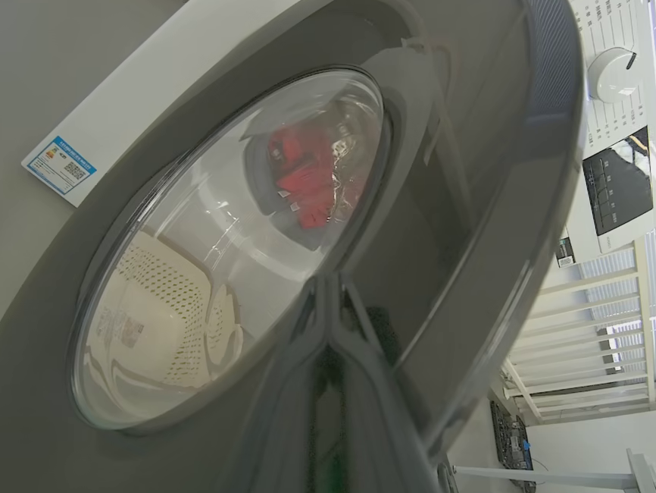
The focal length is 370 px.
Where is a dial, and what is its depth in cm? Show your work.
Pixel: (611, 75)
Opposite edges: (610, 49), (614, 102)
Span in pixels = sqrt((614 - 610)**2 + (102 - 49)**2) = 53 px
Real span ~ 5.4 cm
Distance from the camera = focal length * real span / span in pixels = 370 * 5.4 / 53 = 37.7 cm
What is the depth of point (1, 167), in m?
0.512
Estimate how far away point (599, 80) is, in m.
0.357
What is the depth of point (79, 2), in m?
0.694
